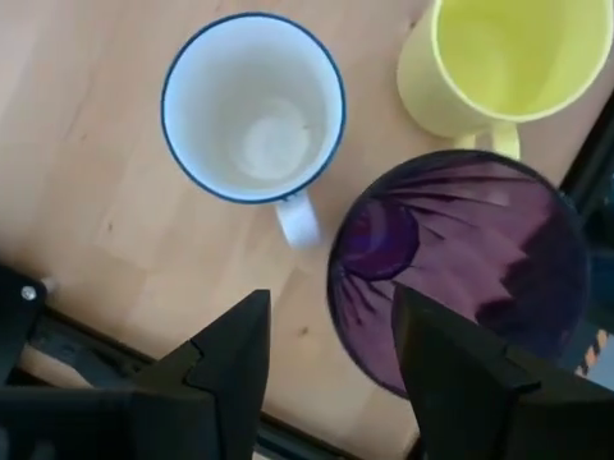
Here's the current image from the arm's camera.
Input: Scanning the image column by column from left to right, which do you reach first, the yellow-green mug seen at (x=503, y=58) or the white mug seen at (x=259, y=125)?
Output: The white mug.
Input: Viewing this photo on a small screen that starts at the top and scrolls down, which of the white mug seen at (x=259, y=125) or the handle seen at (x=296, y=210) comes into view last?
Output: The handle.
Input: Someone directly behind the camera, looking where it looks, wants to face the yellow-green mug seen at (x=503, y=58). Should they turn right or left?
Output: Right.
Input: Calling sorted(objects, key=lambda o: o.y) on pixel coordinates with y pointing down, which is last, the handle or the yellow-green mug seen at (x=503, y=58)?
Output: The handle.
